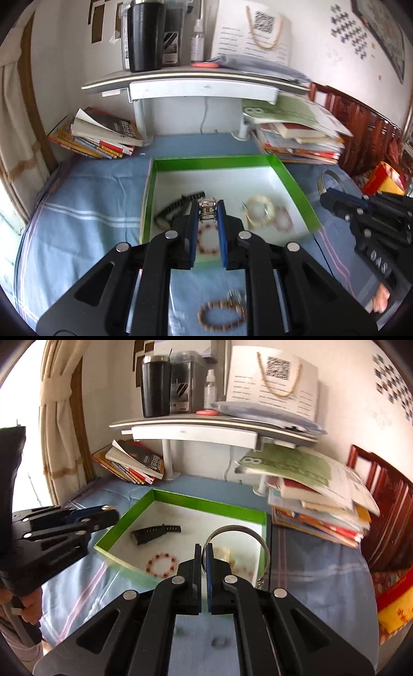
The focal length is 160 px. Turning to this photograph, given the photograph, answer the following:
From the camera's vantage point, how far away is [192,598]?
0.072 m

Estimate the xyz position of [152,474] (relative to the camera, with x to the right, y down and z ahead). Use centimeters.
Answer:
(-17.2, -11.1, 50.3)

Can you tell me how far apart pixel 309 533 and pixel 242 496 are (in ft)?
0.800

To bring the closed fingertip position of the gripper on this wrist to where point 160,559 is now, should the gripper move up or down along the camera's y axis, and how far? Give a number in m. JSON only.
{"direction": "down", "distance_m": 0.066}

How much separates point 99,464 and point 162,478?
11.36 inches

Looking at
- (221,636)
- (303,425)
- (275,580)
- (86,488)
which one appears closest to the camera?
(221,636)

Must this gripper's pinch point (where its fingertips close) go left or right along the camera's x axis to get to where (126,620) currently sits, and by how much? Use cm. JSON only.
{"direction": "left", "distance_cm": 3.4}

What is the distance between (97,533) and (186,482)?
34.8cm

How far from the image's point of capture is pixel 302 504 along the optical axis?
0.953 ft

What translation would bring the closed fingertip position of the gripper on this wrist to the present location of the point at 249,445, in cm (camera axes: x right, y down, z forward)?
(7.2, -13.6, 10.4)

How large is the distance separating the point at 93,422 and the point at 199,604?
703 mm

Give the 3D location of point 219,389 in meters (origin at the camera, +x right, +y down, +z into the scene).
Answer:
(0.039, -0.304, 0.325)

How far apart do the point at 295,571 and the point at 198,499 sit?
0.851 feet

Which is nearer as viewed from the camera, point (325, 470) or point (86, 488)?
point (325, 470)

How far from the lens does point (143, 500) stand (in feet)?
1.146

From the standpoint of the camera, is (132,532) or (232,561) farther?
(132,532)

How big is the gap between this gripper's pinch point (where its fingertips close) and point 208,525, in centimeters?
24.1

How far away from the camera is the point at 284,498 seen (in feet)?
1.069

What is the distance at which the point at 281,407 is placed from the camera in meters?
0.302

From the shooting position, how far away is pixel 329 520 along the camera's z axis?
0.284 meters

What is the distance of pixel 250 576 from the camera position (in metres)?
0.265

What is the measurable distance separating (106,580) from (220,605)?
28.8 centimetres

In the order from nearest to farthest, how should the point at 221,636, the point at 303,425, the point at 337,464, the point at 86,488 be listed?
1. the point at 221,636
2. the point at 303,425
3. the point at 337,464
4. the point at 86,488

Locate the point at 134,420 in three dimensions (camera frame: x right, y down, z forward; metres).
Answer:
(-0.149, -0.186, 0.280)

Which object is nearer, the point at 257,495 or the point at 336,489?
the point at 336,489

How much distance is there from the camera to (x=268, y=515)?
410 mm

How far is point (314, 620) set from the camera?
0.142 ft
